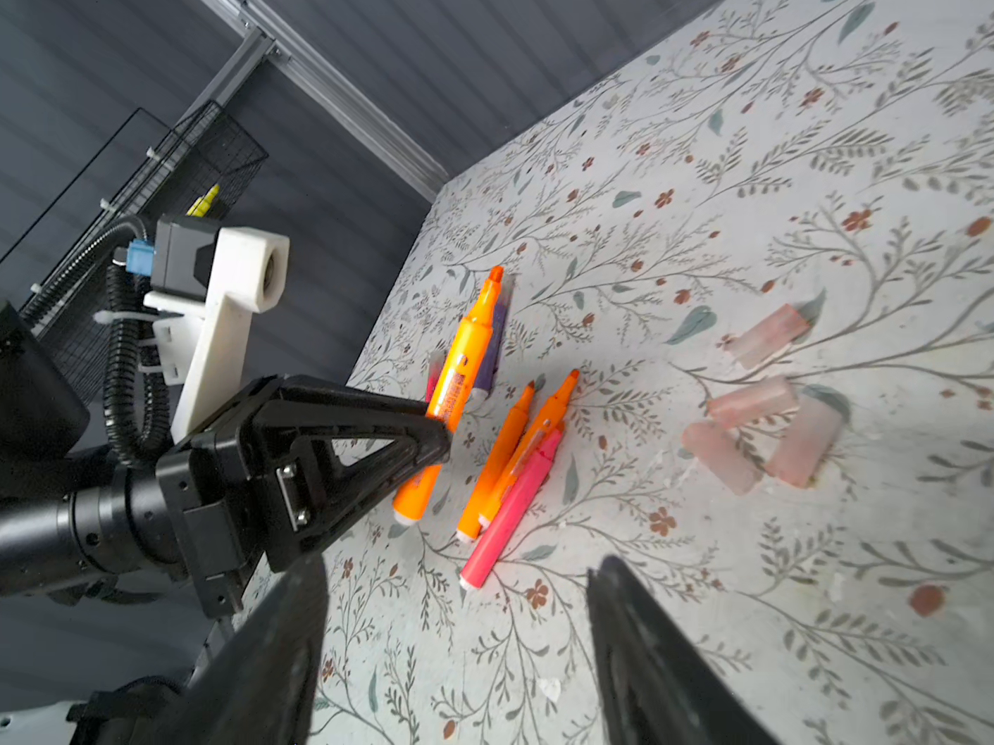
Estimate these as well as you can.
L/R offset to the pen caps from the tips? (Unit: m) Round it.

right: 0.14 m

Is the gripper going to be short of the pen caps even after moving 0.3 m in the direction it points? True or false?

false

